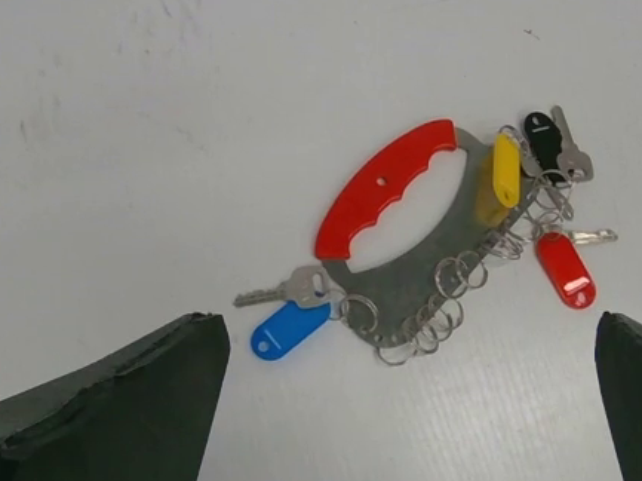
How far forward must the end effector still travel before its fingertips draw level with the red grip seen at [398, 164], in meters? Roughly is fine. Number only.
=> 0.20
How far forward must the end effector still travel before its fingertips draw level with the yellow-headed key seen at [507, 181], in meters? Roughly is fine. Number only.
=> 0.19
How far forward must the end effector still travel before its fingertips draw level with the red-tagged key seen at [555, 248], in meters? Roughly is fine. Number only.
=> 0.16
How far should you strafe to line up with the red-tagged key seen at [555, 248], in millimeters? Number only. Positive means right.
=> 83
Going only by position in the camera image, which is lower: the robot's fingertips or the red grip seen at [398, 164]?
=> the robot's fingertips
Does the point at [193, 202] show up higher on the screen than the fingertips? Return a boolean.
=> true
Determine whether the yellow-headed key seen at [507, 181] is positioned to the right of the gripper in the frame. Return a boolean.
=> true
